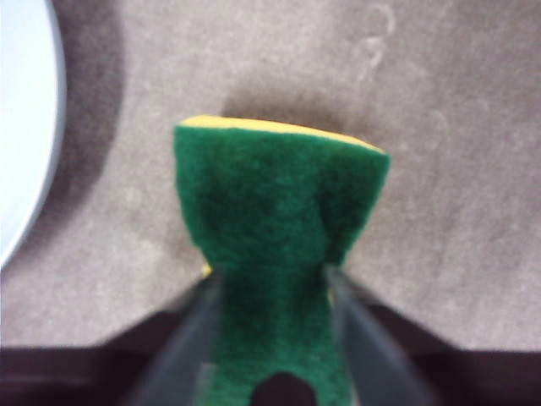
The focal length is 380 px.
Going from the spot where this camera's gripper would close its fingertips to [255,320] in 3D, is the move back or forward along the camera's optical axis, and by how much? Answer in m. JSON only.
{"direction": "back", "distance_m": 0.031}

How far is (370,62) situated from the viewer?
0.483 feet

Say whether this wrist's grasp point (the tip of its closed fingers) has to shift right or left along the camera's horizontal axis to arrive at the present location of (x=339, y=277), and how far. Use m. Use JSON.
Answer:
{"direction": "right", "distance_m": 0.019}

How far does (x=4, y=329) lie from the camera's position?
0.542ft

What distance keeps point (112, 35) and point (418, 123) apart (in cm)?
12.5

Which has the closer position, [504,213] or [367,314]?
[367,314]

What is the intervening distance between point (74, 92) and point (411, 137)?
13.5 cm

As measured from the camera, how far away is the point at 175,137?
144 mm

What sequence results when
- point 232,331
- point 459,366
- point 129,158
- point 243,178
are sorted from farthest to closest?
point 129,158, point 243,178, point 232,331, point 459,366

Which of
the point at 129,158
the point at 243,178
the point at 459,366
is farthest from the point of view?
the point at 129,158

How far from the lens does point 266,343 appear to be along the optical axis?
120mm

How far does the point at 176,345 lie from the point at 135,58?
0.123 meters

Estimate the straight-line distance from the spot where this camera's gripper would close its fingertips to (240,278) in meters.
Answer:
0.020

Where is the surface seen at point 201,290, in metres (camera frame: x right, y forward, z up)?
(-0.021, 0.107, -0.025)

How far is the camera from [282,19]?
147 millimetres

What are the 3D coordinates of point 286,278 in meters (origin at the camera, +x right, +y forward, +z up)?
(0.003, 0.118, -0.024)

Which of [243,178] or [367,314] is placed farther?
[243,178]

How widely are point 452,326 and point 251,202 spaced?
0.318ft

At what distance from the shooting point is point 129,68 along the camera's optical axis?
0.152m

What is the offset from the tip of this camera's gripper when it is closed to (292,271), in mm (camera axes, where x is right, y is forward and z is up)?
(5, 13, 5)

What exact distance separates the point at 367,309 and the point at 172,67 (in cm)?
11.8

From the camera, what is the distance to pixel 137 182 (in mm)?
156

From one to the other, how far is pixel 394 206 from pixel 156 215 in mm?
96

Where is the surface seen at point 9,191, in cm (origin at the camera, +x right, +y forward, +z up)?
(-10.4, 14.8, 0.4)

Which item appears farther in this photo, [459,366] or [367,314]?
[367,314]

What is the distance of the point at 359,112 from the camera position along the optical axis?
149mm

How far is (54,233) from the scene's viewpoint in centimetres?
16.0
